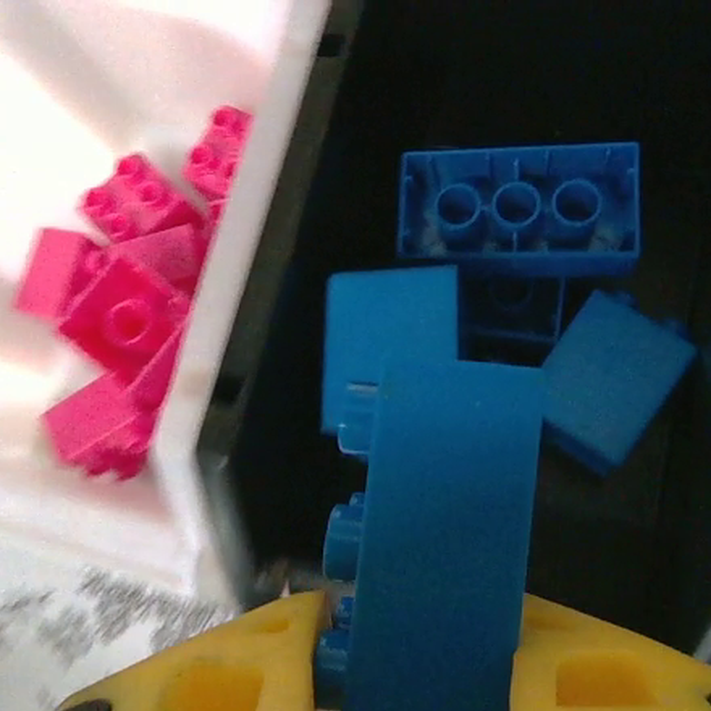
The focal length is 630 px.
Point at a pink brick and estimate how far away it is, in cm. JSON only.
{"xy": [138, 202], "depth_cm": 22.7}
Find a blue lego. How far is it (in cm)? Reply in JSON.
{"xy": [614, 367], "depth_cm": 16.7}
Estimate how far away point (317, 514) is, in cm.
18.5
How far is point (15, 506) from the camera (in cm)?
18.7
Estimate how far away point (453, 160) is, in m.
0.17
